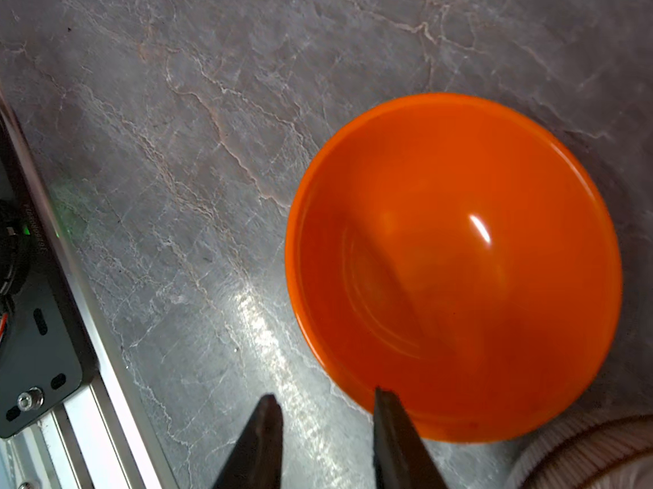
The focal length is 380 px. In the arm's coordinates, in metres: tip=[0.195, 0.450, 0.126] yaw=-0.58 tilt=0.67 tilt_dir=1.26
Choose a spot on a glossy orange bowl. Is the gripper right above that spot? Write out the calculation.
Glossy orange bowl: at (455, 254)
Where the gripper would land: (346, 379)
Gap right in the picture ~ 0.042 m
Gap up in the picture ~ 0.041 m
Picture right, in the arm's axes = (cos(yaw), sin(yaw)) = (cos(-0.58), sin(-0.58)) = (0.836, -0.548)
Picture up, in the arm's axes = (-sin(yaw), cos(yaw)) = (0.548, 0.836)
Move = gap right * picture right + gap up * picture up = 0.042 * (0.836, -0.548) + 0.041 * (0.548, 0.836) = (0.058, 0.011) m
Target = tip + move = (0.195, 0.450) + (0.058, 0.011) = (0.253, 0.461) m
Distance to move = sqrt(0.058**2 + 0.011**2) = 0.059 m
Lined up (within 0.02 m)? 0.059 >= 0.02, so no
